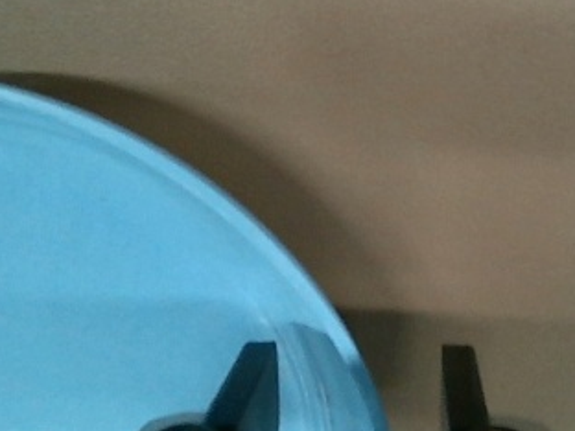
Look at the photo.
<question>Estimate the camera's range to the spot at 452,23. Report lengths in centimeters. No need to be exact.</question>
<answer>14</answer>
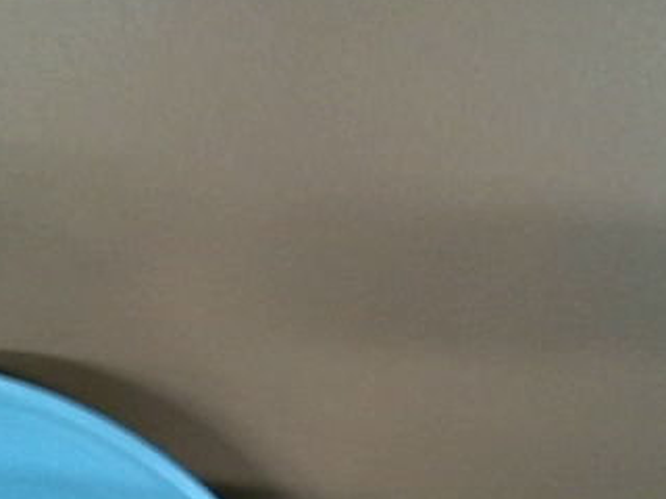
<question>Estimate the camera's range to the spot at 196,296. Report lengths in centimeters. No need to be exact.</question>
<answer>19</answer>
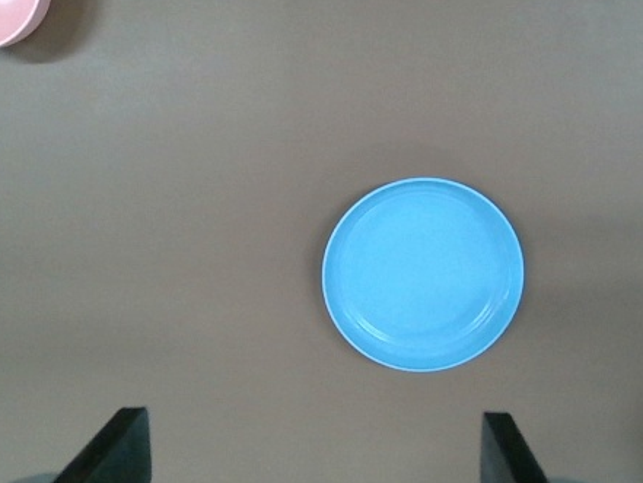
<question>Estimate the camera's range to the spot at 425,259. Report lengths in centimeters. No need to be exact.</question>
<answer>56</answer>
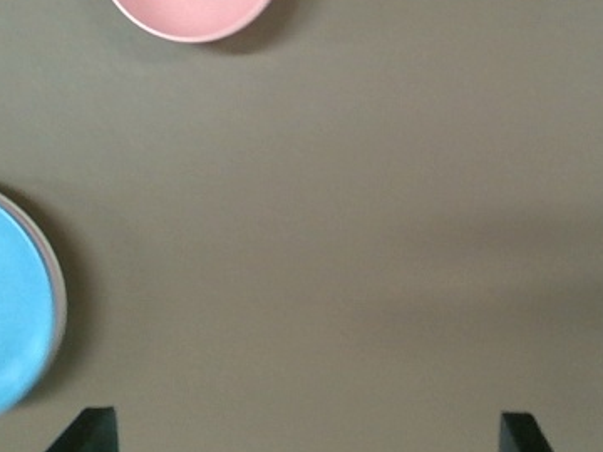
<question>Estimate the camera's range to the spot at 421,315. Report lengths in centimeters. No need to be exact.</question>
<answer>54</answer>
